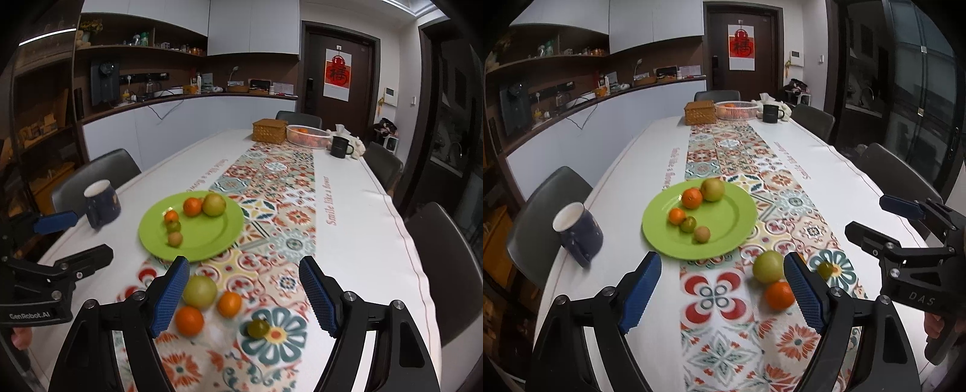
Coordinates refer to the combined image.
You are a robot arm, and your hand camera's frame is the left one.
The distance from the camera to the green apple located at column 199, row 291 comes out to 215 millimetres.
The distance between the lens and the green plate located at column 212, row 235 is 349 millimetres.
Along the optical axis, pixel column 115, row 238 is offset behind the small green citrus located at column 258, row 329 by 138 millimetres.
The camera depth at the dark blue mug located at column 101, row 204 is 334 millimetres.
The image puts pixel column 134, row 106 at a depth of 906 millimetres.
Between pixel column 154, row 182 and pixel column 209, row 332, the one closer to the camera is pixel column 209, row 332.
